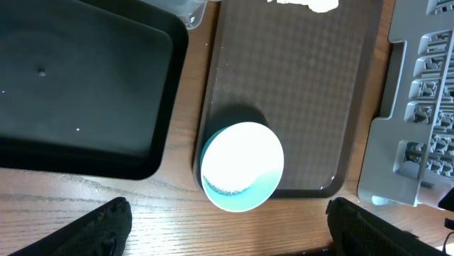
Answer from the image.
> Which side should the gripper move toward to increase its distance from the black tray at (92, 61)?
right
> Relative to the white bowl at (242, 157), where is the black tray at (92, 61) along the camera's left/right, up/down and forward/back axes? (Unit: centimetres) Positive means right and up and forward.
(-17.1, 11.6, -7.9)
